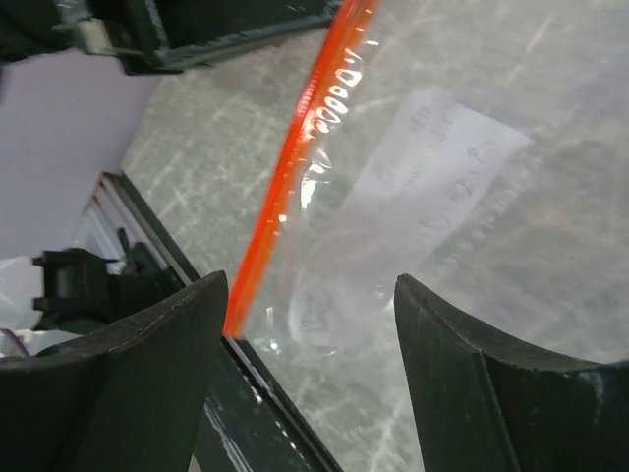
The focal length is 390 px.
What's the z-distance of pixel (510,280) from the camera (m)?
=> roughly 0.273m
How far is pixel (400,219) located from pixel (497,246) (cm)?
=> roughly 8.2cm
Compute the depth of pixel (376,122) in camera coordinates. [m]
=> roughly 0.361m
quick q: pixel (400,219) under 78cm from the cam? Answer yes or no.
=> yes
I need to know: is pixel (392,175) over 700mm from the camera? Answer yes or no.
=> no
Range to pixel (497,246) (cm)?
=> roughly 28.2cm
